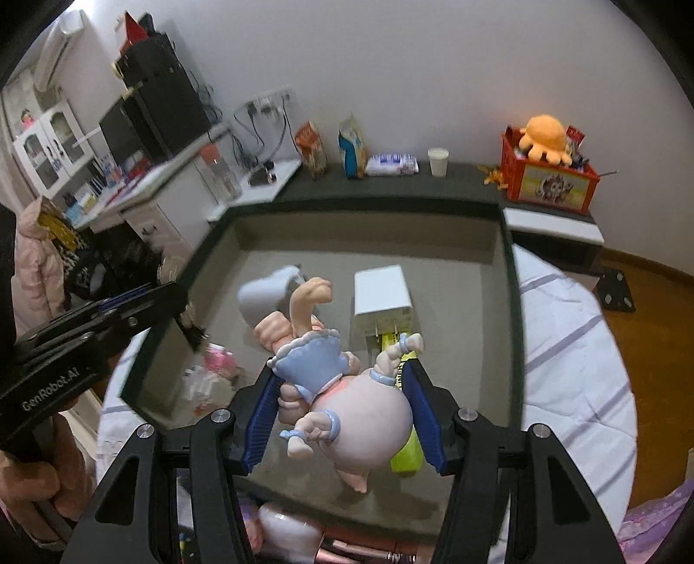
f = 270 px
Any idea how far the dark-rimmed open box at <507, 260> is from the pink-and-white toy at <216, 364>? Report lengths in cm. Around 22.5 centimeters.
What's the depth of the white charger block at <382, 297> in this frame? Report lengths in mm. Around 181 millimeters.
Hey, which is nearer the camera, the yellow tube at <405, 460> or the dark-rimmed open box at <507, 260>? The yellow tube.
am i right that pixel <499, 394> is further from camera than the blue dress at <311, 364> Yes.
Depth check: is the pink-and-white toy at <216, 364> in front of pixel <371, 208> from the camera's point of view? Yes.
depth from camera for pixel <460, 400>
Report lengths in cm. Around 15.9 centimeters.
